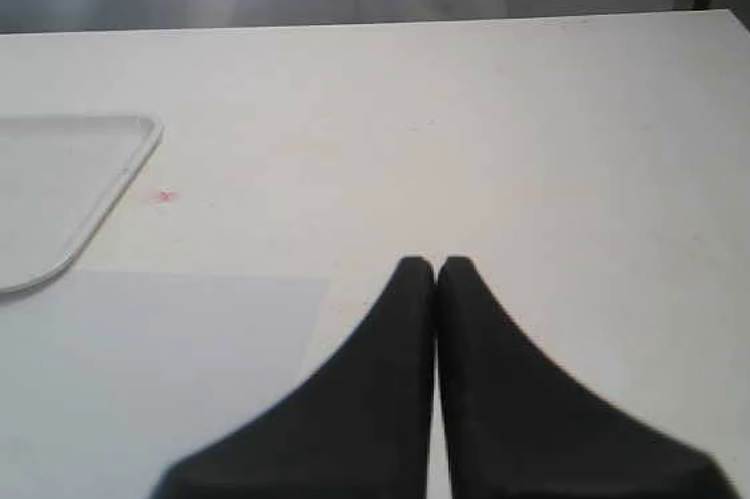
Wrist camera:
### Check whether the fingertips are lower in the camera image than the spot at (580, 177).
Yes.

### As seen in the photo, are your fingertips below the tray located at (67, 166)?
Yes.

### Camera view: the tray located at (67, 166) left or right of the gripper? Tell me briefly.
Left!

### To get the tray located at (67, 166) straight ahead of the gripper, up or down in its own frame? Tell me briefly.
You'd move down.

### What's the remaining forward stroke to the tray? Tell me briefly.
About 34.2 centimetres.

